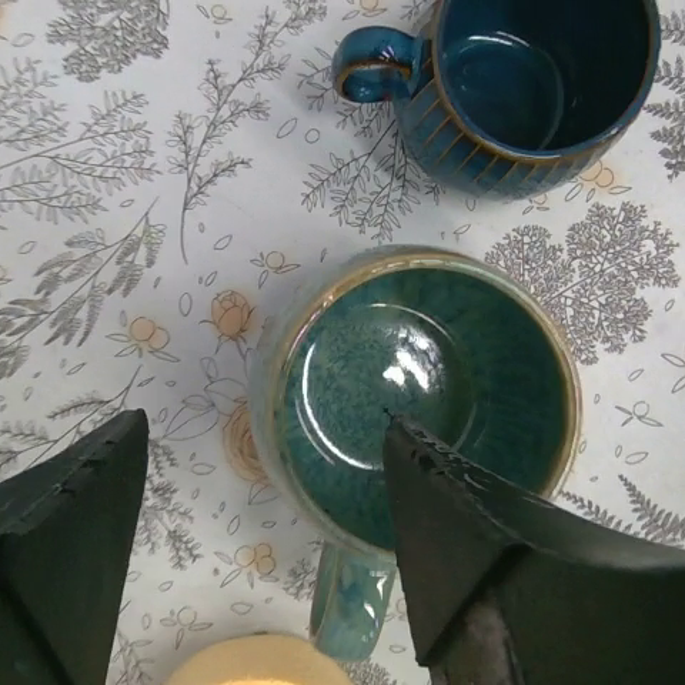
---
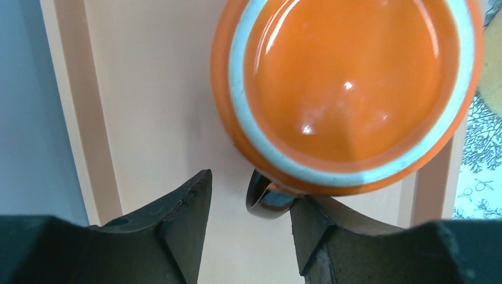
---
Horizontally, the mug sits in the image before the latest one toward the right.
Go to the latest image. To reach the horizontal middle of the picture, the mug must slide left.
